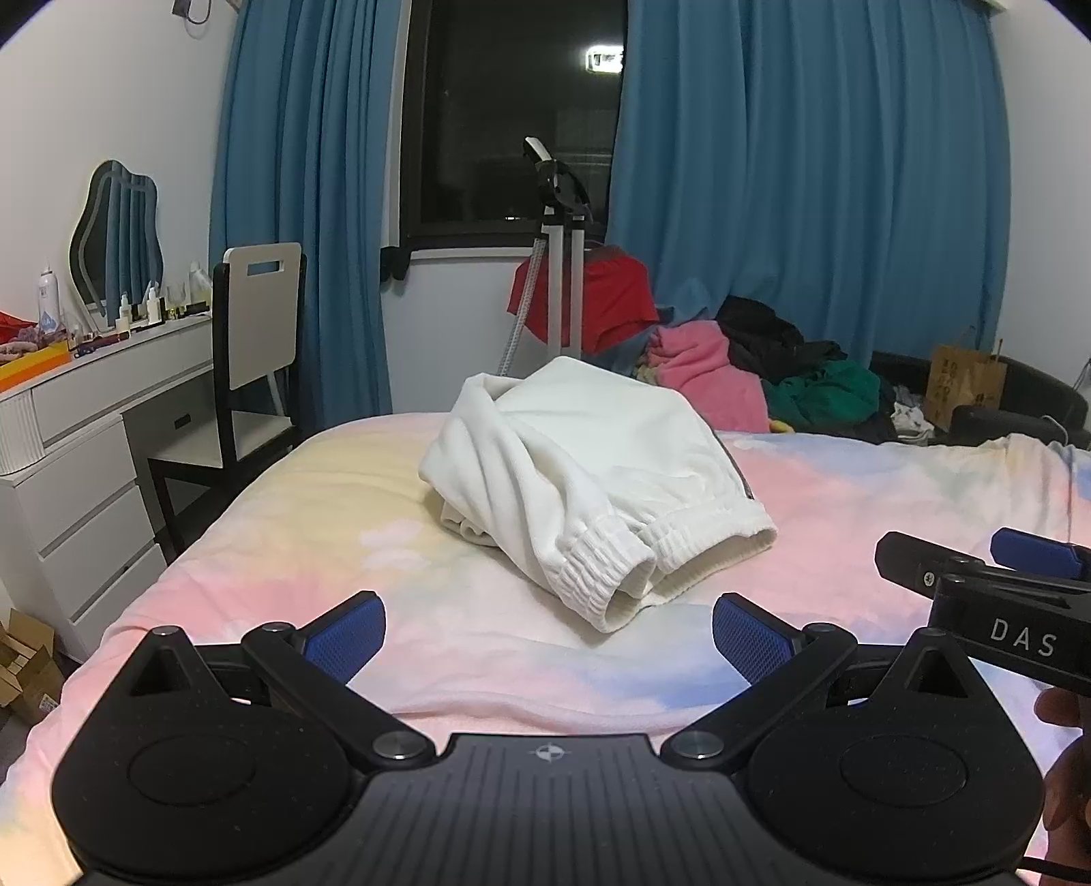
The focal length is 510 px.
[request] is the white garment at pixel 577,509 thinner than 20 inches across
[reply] Yes.
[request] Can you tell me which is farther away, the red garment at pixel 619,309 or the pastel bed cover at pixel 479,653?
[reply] The red garment.
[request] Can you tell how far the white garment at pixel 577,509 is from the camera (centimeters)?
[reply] Approx. 36.4 centimeters.
